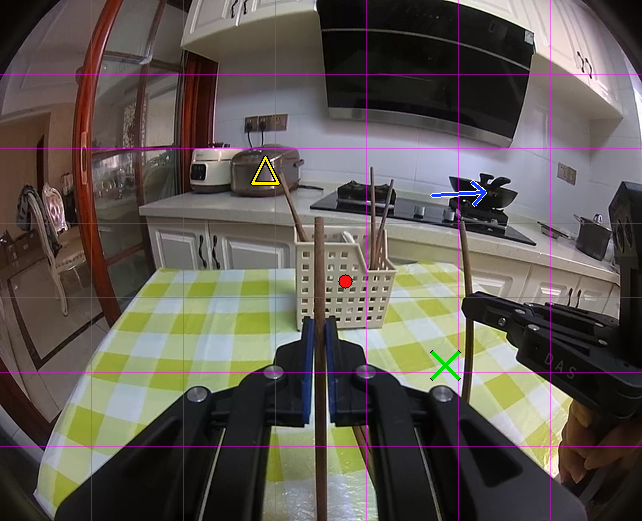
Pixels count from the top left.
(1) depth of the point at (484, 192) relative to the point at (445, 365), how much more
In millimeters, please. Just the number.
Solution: 398
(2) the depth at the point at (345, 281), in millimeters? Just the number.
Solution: 342
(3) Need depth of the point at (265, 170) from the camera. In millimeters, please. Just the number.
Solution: 899
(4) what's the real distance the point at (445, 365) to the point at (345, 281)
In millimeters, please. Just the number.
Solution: 198
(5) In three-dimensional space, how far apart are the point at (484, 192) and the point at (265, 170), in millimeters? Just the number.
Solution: 819
